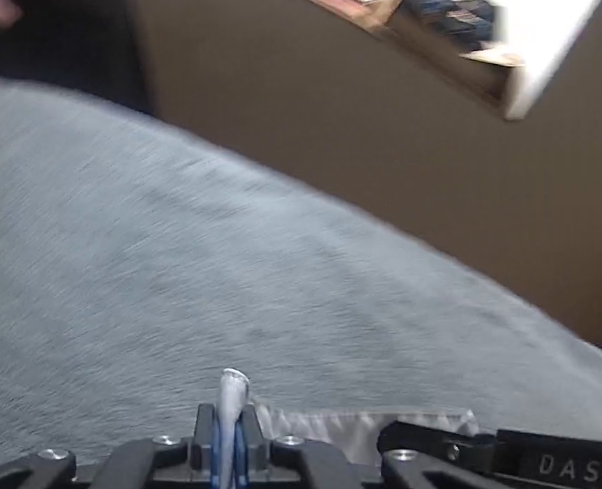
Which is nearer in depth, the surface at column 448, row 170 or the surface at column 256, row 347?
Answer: The surface at column 256, row 347
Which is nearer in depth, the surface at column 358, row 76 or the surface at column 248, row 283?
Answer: The surface at column 248, row 283
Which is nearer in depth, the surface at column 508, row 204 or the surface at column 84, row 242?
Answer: The surface at column 84, row 242
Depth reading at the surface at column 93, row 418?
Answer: 18.9 cm
